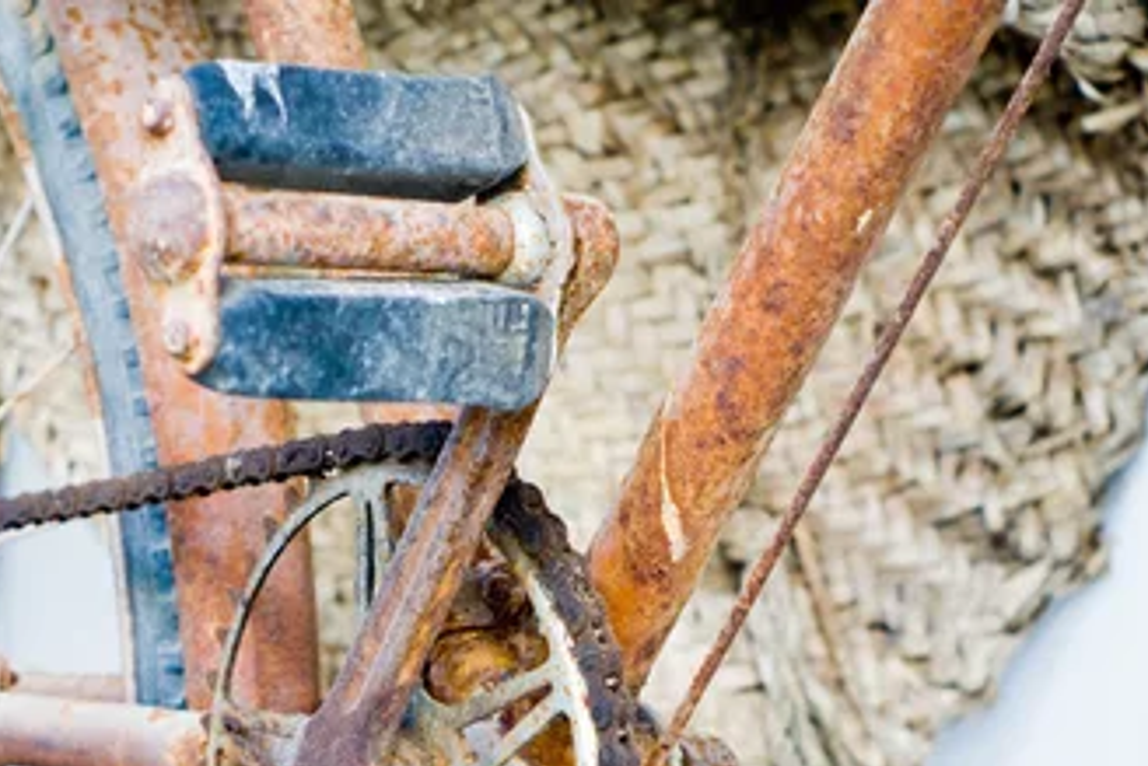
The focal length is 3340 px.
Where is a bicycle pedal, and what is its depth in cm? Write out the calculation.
Location: (348, 236)
Edge pixels: (145, 173), (554, 306)
Size in pixels = sqrt((554 - 145)^2 + (306 - 173)^2) = 430 px
Actual size: about 10.7 cm
Depth = focal length * actual size / size in pixels = 3340 * 10.7 / 430 = 83.1 cm
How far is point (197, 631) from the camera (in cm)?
103.9
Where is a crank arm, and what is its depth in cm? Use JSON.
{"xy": [418, 596], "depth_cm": 90.1}
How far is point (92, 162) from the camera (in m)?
1.049
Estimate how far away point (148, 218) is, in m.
0.819
